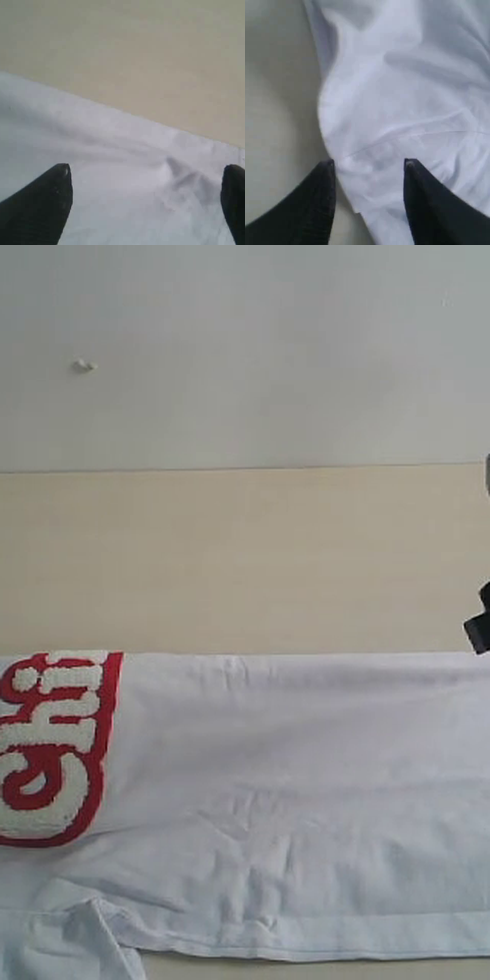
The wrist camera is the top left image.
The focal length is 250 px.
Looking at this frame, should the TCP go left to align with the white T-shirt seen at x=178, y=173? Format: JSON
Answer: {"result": false}
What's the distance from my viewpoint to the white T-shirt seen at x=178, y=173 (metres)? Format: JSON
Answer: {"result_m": 0.221}
